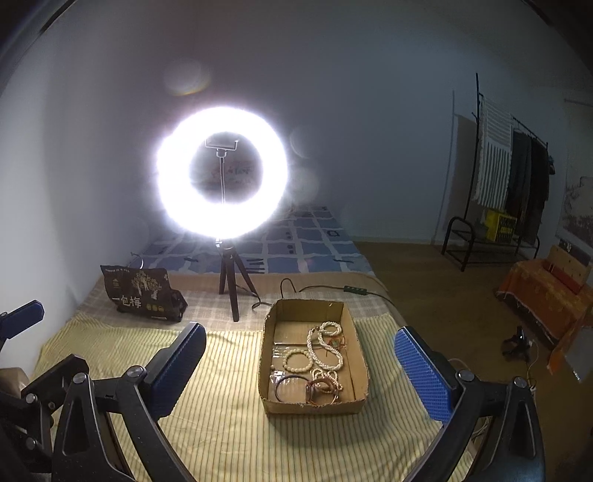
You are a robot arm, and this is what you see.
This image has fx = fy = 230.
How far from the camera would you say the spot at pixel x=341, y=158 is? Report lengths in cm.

161.1 centimetres.

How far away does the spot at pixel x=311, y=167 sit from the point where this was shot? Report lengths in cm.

162.8 centimetres.

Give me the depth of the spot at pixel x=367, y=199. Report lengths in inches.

69.9 inches.

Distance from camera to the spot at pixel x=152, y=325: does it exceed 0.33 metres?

Yes.

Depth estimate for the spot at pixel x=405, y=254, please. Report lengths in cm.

174.9 centimetres.

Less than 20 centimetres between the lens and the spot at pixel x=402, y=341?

Yes.

